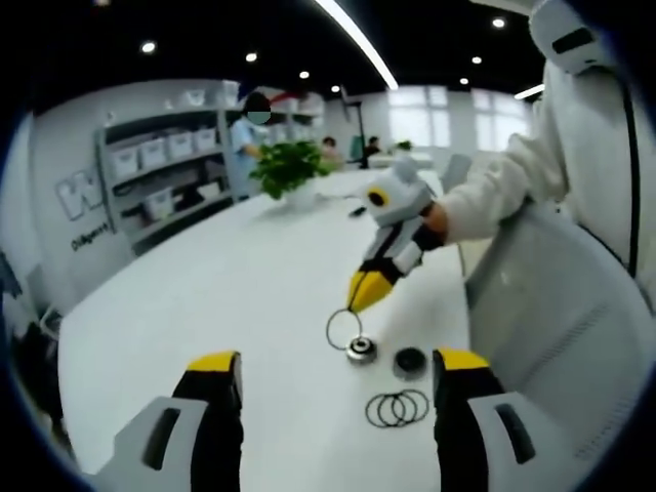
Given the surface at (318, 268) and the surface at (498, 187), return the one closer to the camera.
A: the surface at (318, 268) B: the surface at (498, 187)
B
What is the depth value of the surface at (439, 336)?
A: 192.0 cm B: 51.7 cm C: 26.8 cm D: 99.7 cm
C
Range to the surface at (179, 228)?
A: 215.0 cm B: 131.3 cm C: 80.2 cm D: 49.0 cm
A
